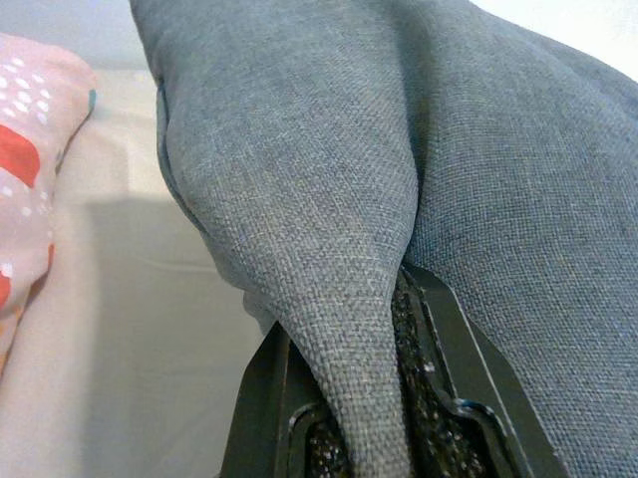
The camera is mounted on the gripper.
Operator: Depth to the surface at <308, 54>, please.
Robot: 114 millimeters
Operator: the depth at the surface at <335, 257>?
Robot: 70 millimeters
Operator: I want the one farther from the camera, the surface at <401, 284> or the surface at <6, 107>.
Robot: The surface at <6, 107>
Operator: Can you measure the surface at <401, 284> to the surface at <20, 335>?
Robot: 361 millimeters
Operator: Compute the depth of the surface at <584, 461> in camera coordinates.
Robot: 68 millimeters
Operator: Which is closer to where the photo was taken from, the surface at <20, 335> or the surface at <380, 222>?
Robot: The surface at <380, 222>
Operator: How far are the surface at <6, 107> and the surface at <380, 222> from each other?
Robot: 500 millimeters
